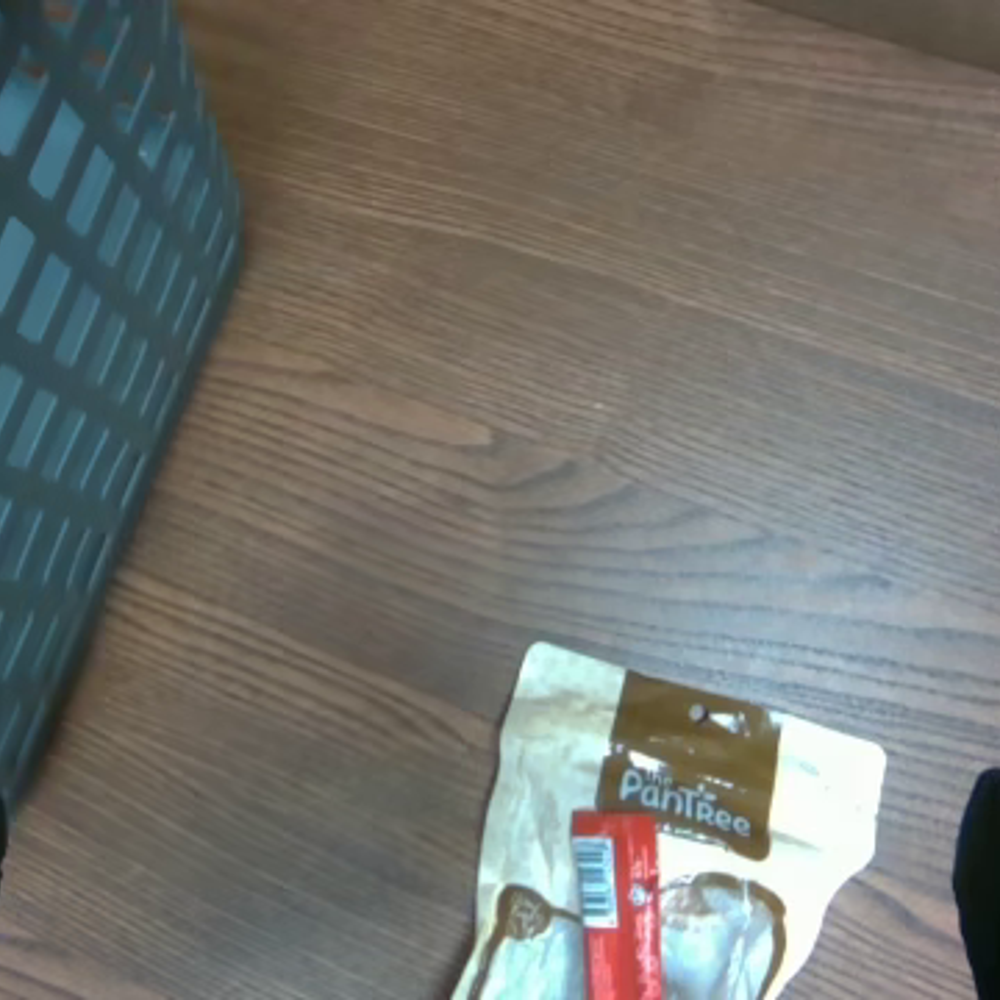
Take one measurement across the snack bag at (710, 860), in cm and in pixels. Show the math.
Actual span: about 14.5 cm
Opposite edges: (486, 819), (841, 884)
Apparent span = sqrt((841 - 486)^2 + (884 - 819)^2) = 361 px
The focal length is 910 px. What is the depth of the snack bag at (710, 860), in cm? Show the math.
Distance from the camera = focal length * actual span / apparent span = 910 * 14.5 / 361 = 36.6 cm
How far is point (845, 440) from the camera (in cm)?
40.6
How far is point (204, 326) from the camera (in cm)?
40.9
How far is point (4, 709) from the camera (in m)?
0.341
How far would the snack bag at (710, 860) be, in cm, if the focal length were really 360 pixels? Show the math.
Distance from the camera = focal length * actual span / apparent span = 360 * 14.5 / 361 = 14.5 cm
